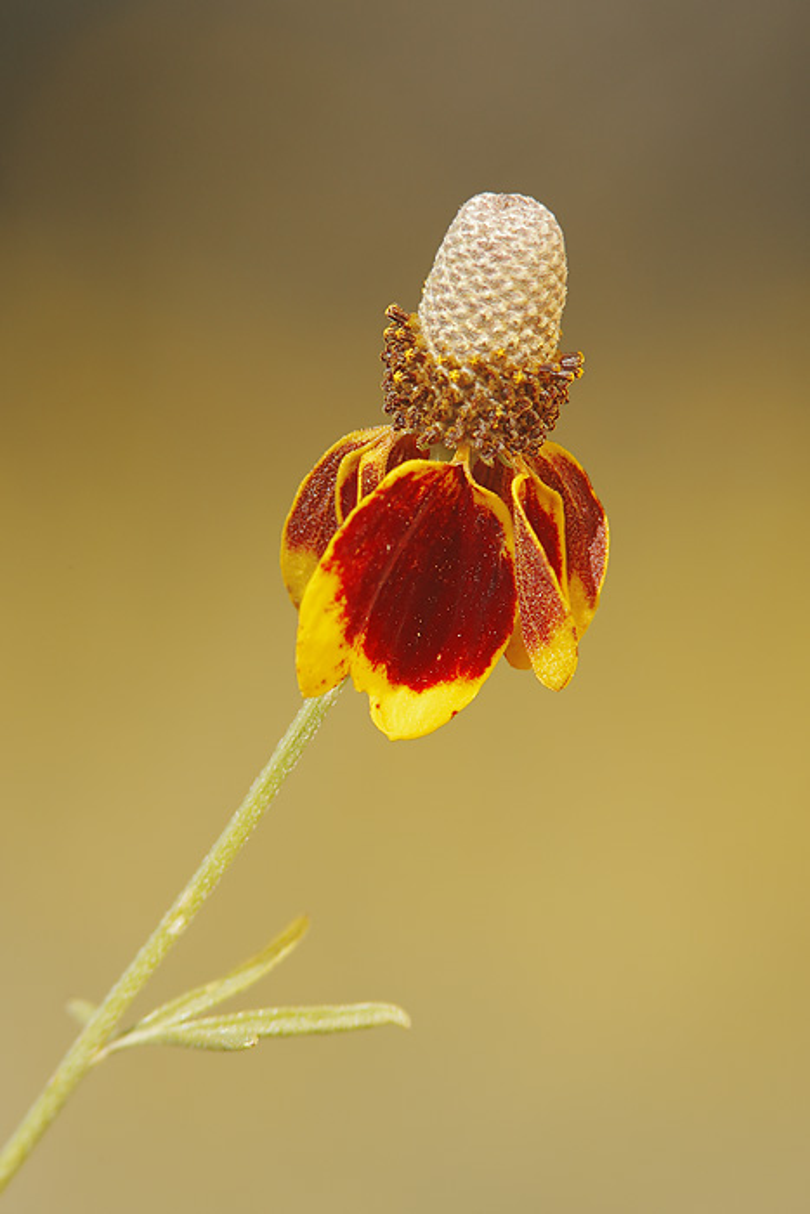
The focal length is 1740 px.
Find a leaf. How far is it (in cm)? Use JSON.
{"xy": [261, 1027], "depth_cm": 11.5}
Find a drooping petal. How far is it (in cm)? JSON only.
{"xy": [413, 599], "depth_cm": 11.4}
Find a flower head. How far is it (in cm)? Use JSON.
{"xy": [469, 512], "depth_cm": 11.5}
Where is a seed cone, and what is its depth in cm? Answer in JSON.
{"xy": [496, 283], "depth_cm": 11.3}
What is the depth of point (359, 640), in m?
0.111
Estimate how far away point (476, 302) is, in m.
0.114
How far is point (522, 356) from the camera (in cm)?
11.5
